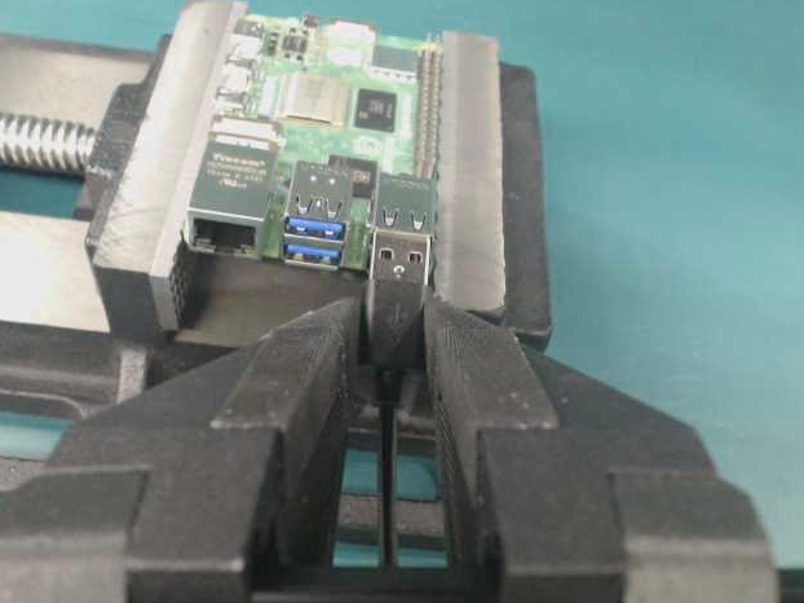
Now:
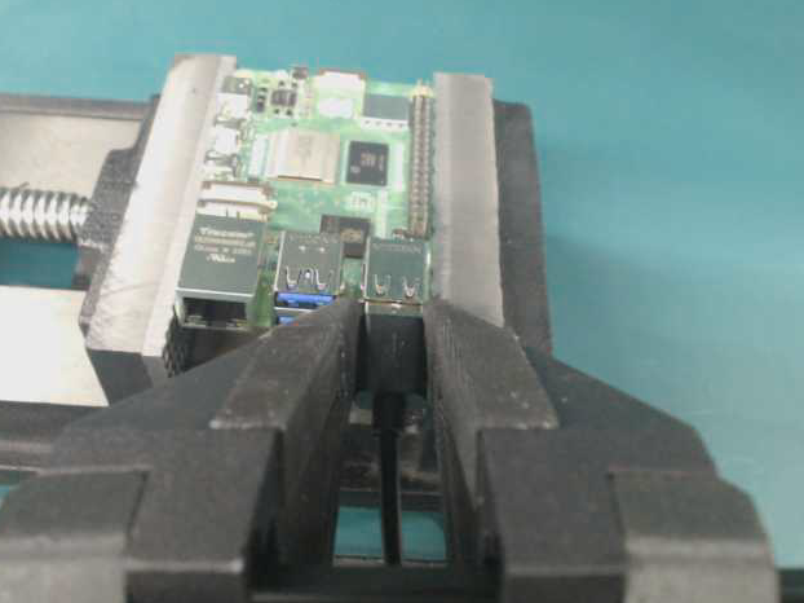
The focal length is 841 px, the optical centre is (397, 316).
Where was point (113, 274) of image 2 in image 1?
[121, 198]
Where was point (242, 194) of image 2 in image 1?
[252, 130]
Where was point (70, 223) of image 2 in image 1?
[77, 152]
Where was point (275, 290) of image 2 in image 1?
[286, 215]
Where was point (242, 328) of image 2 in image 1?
[250, 255]
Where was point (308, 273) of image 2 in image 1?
[318, 202]
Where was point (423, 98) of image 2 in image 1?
[432, 53]
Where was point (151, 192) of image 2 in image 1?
[162, 123]
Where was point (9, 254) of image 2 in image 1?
[9, 185]
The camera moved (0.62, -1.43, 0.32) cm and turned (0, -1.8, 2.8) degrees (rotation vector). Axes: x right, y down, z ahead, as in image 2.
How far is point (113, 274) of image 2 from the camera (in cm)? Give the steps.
In image 1: (121, 198)
Lens distortion: small
With the camera's turn undone = (121, 198) rotated by (0, 1.8, -2.8) degrees = (145, 212)
Disparity in y = 212 - 274 = -62 px
Pixels from centre = 212 - 316 = -104 px
Depth = (focal length * move down - pixels from centre * move ahead) / disparity = (841 * (-1.43) - (-104) * 0.32) / (-62) = (-1202.63 - (-33.28)) / (-62) = -1169.35 / (-62) = 18.9 cm
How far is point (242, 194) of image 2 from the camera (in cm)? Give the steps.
In image 1: (252, 130)
Lens distortion: small
With the camera's turn undone = (252, 130) rotated by (0, 1.8, -2.8) degrees = (270, 138)
Disparity in y = 138 - 194 = -56 px
Pixels from centre = 138 - 316 = -178 px
Depth = (focal length * move down - pixels from centre * move ahead) / disparity = (841 * (-1.43) - (-178) * 0.32) / (-56) = (-1202.63 - (-56.96)) / (-56) = -1145.67 / (-56) = 20.5 cm
